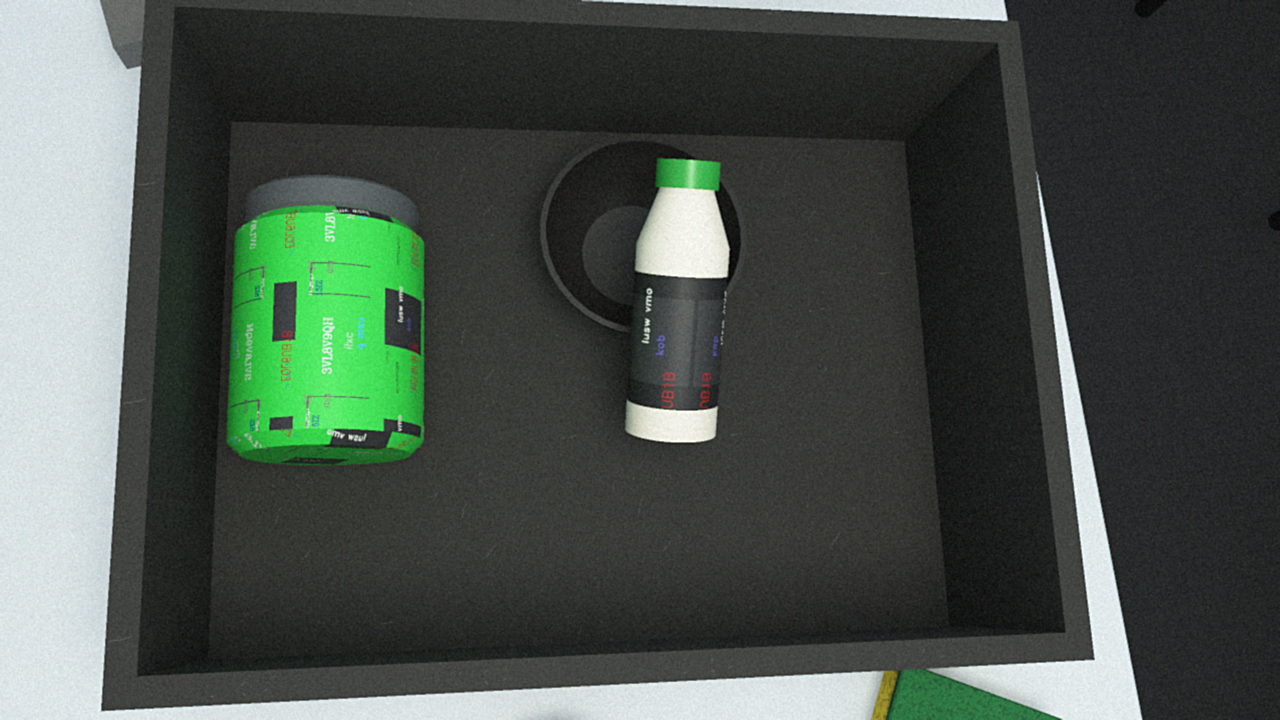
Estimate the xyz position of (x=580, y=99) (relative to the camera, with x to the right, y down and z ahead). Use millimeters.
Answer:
(-31, -136, 570)

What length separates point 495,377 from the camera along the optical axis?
1.879 feet

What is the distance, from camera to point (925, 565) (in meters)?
0.587

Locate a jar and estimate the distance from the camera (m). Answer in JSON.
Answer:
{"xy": [327, 324], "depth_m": 0.477}

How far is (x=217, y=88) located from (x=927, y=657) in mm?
428

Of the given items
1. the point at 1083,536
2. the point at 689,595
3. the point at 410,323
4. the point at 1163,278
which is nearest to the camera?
the point at 410,323

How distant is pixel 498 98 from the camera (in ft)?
1.854

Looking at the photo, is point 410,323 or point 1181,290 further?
point 1181,290

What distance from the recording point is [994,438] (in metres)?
0.531

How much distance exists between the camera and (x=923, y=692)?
0.549m

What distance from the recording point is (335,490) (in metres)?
0.548

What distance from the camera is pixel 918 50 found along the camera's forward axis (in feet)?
1.742

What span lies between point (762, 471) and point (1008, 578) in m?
0.135

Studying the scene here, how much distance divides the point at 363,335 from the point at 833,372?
259 millimetres

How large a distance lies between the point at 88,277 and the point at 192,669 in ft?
0.736

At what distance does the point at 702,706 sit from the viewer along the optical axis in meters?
0.556

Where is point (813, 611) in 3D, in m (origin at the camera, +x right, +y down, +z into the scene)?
(0.091, 0.132, 0.572)

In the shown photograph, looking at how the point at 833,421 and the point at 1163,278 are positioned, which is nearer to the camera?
the point at 833,421
